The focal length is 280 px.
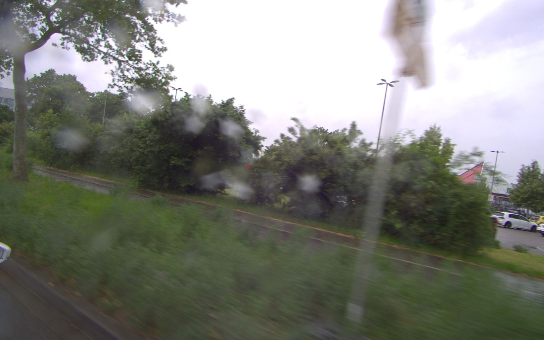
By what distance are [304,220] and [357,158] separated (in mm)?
3074

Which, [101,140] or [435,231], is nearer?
[435,231]

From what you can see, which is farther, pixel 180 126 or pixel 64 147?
pixel 64 147

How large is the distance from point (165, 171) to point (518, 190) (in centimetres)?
3596

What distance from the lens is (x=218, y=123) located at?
1321 cm

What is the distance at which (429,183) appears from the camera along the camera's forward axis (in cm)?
890

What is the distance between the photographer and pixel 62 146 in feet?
60.7

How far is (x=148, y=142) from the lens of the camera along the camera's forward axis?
16568 millimetres

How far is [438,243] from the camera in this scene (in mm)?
8722

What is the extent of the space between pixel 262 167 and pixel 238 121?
2.63m

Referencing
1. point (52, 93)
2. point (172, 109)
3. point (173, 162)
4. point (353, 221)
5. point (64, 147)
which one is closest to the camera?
point (353, 221)

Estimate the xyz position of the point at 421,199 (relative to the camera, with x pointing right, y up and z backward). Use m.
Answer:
(4.62, -0.65, -8.74)

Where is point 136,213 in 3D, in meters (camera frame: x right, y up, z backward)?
(-3.28, -0.82, -6.70)

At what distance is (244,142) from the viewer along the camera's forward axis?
16.1m

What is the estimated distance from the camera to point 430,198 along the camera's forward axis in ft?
29.1

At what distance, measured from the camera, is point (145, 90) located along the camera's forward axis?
1242 centimetres

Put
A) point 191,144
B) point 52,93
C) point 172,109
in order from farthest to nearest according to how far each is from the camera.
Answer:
point 52,93
point 191,144
point 172,109

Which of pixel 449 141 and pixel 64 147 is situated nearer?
pixel 449 141

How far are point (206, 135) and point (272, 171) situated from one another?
398cm

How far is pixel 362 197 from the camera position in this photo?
10.2 metres

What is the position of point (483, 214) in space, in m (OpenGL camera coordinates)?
(5.54, -0.94, -7.38)

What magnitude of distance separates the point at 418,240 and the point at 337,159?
150 inches

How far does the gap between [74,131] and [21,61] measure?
11.9 metres
